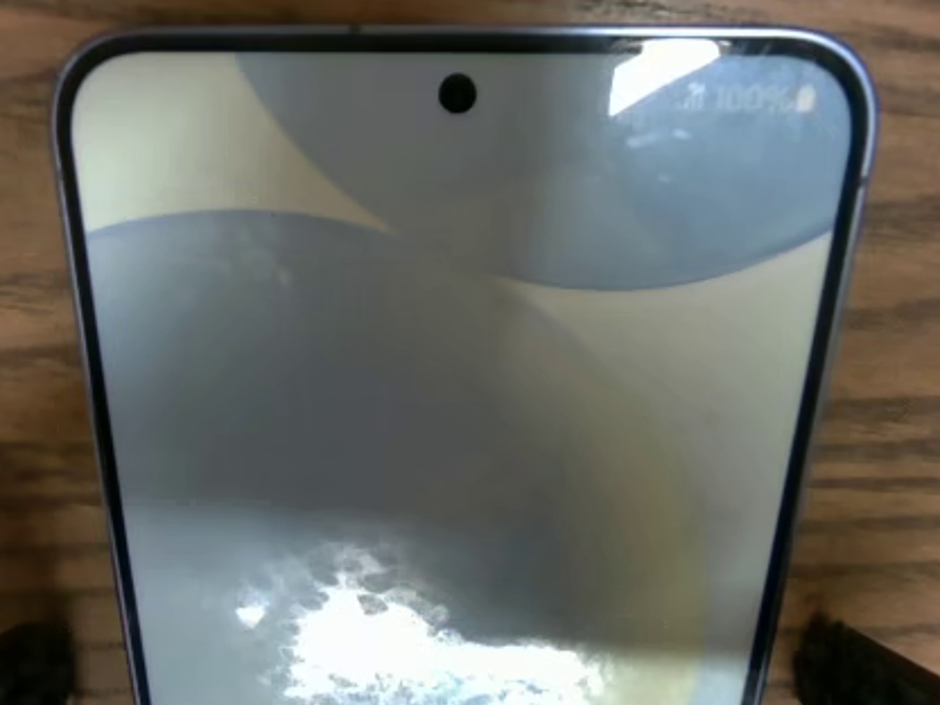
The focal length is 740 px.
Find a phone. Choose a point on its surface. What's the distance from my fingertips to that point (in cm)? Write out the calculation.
Where the fingertips would meet: pixel (410, 667), depth ~ 9.5 cm
Phone: pixel (464, 249), depth ~ 7.4 cm
Forward = object depth - fingertip depth = 7.4 - 9.5 = -2.1 cm
Right of the fingertips ~ 0.6 cm
Down from the fingertips ~ -5.0 cm
Distance = sqrt(forward**2 + right**2 + down**2) = sqrt((-2.1)**2 + 0.6**2 + (-5.0)**2) = 5.5 cm
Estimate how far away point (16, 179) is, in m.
0.077
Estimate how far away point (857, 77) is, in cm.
6.6
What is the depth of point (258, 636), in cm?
8.7
